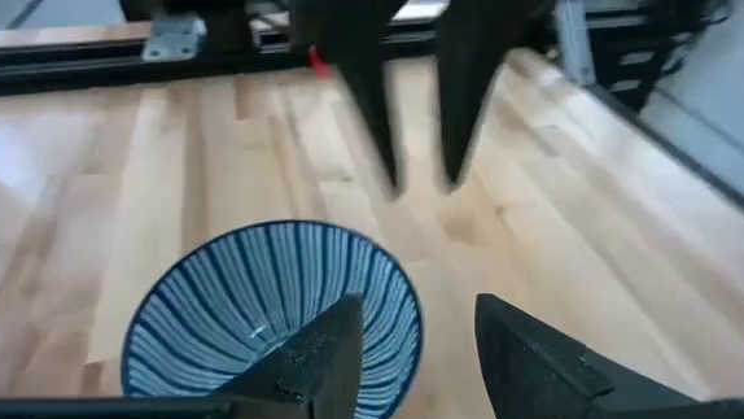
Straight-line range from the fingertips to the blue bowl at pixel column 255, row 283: 12.7 cm.
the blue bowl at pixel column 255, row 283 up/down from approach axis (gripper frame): 3.9 cm down.
